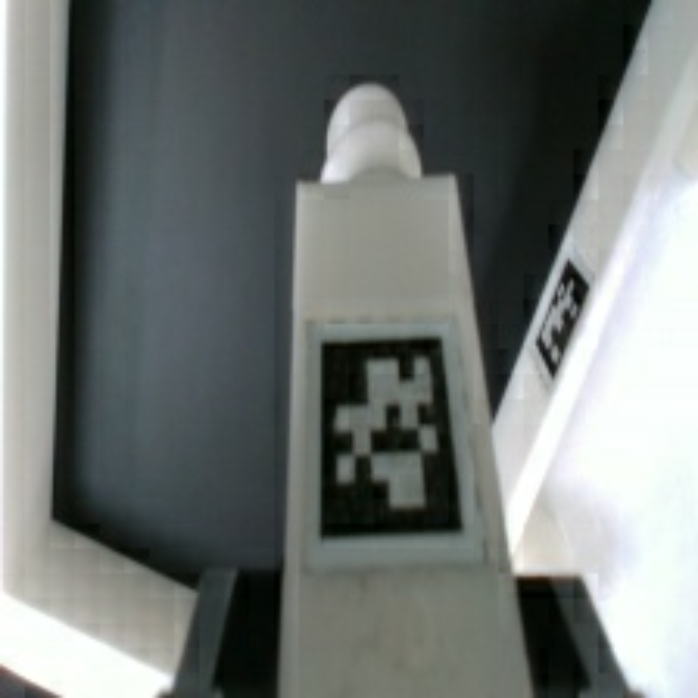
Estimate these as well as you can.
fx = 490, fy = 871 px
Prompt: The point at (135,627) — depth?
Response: 7.6 inches.

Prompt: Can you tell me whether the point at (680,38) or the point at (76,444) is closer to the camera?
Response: The point at (680,38).

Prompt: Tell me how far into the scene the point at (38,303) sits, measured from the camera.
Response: 7.1 inches.

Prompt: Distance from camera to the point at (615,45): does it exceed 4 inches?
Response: Yes.

